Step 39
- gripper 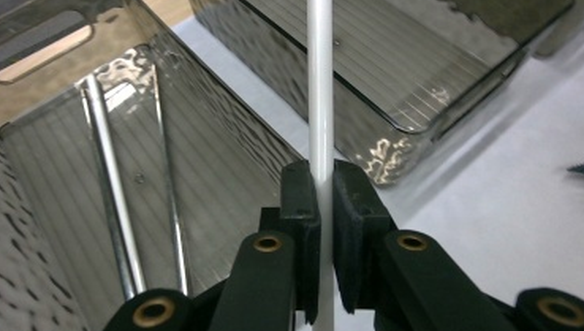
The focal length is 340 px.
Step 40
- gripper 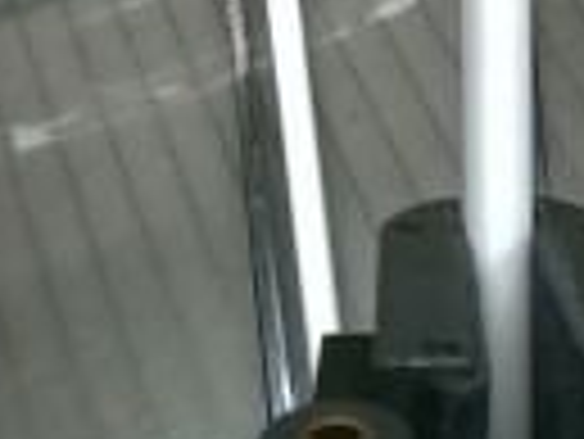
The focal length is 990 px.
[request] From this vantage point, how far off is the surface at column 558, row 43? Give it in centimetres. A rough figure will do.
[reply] 20 cm
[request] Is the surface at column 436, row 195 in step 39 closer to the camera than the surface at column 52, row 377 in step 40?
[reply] no
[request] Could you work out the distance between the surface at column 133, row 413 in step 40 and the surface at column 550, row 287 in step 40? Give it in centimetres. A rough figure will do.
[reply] 11 cm
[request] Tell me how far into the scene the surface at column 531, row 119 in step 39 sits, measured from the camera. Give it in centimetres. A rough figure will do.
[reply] 26 cm
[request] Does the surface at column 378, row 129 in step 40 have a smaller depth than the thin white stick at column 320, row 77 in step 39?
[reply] no
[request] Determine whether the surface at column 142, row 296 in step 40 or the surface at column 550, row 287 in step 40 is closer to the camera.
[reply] the surface at column 550, row 287 in step 40
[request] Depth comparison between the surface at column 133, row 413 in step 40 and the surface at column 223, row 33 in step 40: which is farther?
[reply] the surface at column 223, row 33 in step 40
